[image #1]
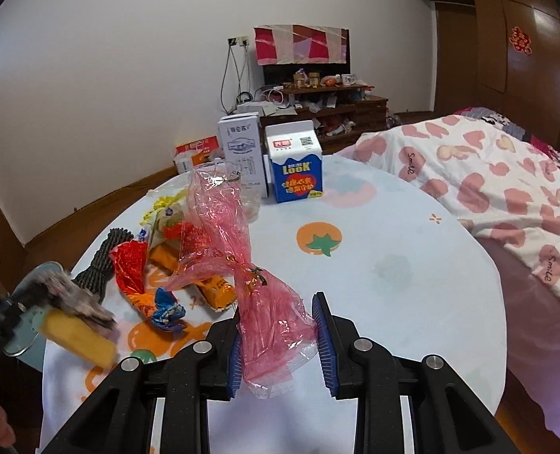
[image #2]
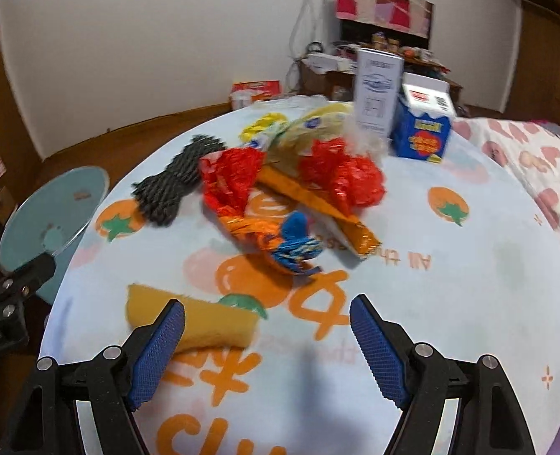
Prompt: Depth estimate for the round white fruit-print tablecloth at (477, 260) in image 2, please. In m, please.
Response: ~0.192 metres

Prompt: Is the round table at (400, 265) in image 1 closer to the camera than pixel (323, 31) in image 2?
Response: yes

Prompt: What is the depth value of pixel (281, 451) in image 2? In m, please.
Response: ~0.103 metres

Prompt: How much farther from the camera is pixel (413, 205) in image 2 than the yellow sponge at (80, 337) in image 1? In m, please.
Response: 0.102 metres

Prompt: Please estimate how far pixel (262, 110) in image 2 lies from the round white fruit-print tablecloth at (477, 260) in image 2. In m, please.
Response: ~0.365 metres

